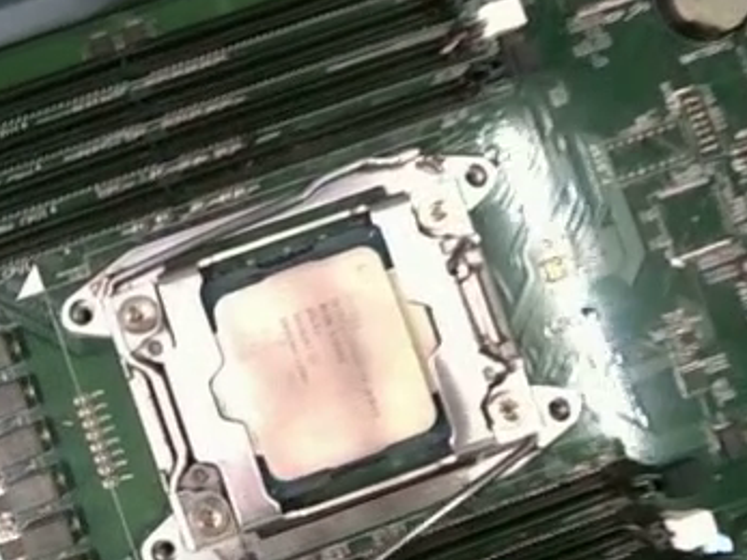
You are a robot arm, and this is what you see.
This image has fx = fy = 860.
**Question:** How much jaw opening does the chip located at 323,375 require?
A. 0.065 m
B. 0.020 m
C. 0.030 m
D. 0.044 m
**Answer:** D.

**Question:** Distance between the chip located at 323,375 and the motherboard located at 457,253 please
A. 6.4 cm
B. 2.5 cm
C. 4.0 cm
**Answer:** C.

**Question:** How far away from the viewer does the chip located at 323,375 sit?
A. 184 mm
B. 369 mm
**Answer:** A.

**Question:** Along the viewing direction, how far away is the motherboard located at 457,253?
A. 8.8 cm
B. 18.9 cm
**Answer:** B.

